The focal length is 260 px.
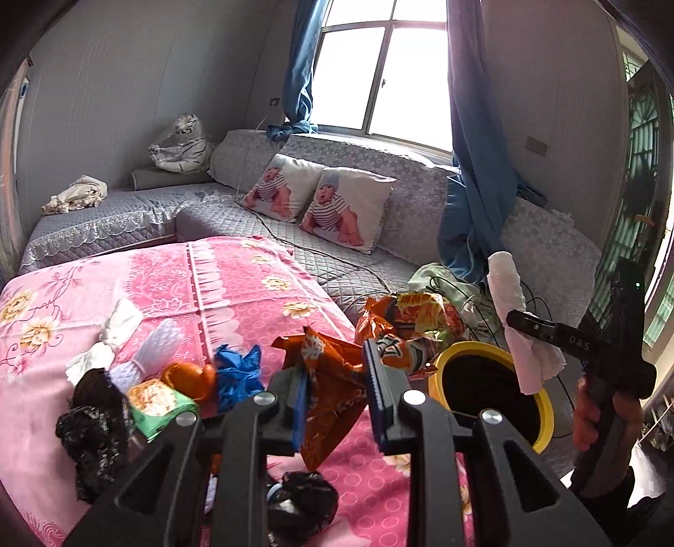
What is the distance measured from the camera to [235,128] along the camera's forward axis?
2.086m

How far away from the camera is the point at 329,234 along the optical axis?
1.141m

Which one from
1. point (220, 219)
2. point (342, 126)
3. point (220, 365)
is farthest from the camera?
point (342, 126)

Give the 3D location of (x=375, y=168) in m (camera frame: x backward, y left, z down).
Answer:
(-1.237, -0.196, -0.610)

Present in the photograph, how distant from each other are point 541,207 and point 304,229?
3.785ft

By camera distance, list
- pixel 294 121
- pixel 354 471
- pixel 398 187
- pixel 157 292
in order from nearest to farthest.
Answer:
pixel 354 471, pixel 157 292, pixel 398 187, pixel 294 121

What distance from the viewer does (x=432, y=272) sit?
2.714 ft

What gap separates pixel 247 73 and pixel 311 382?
2.887 metres

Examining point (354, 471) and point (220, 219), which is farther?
point (220, 219)

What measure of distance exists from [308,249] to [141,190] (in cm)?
152.0

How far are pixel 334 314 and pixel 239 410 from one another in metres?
0.369

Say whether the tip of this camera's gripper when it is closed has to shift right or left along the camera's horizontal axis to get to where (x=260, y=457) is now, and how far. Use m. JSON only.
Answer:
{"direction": "left", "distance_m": 0.020}

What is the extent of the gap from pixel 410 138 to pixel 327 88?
86.6cm

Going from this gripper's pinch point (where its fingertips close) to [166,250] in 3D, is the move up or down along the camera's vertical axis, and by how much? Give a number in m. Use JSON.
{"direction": "up", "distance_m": 0.111}

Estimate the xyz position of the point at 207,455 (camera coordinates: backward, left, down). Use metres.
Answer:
(-0.061, 0.041, 0.054)

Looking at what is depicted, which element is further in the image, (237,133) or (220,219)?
(237,133)

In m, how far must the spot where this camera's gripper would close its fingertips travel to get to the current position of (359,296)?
0.610

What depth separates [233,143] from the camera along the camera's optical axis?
178.7cm

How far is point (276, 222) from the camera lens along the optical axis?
4.024 feet

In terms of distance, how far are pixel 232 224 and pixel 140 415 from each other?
1.028 m

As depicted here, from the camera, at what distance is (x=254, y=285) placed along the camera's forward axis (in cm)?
42.6

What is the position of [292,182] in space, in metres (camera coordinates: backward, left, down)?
(-1.271, 0.233, -0.542)

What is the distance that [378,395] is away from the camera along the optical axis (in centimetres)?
8.1

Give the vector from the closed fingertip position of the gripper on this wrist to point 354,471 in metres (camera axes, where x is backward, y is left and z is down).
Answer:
(-0.066, -0.016, 0.138)

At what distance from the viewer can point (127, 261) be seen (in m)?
0.393

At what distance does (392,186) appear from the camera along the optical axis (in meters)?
1.096

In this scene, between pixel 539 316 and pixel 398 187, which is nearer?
pixel 539 316
